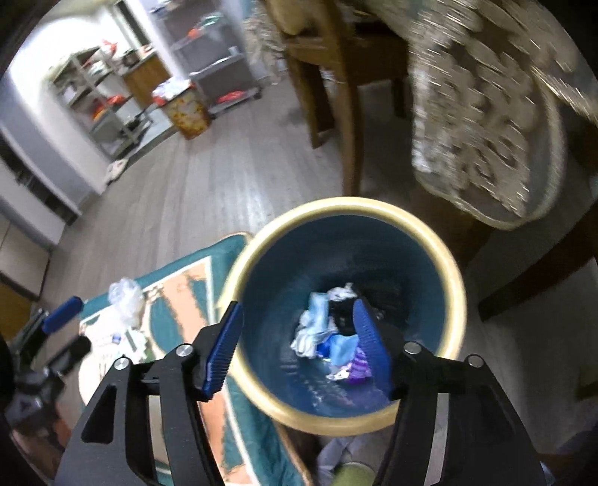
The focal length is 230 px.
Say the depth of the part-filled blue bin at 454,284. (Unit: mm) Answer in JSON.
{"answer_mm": 187}

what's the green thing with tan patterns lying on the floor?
a rug or mat

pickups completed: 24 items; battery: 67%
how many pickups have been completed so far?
24 items have been picked up so far.

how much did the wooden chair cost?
can't tell from the photo

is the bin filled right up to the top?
no, only the bottom has stuff in it

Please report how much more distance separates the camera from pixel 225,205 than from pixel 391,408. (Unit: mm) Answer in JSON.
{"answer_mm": 580}

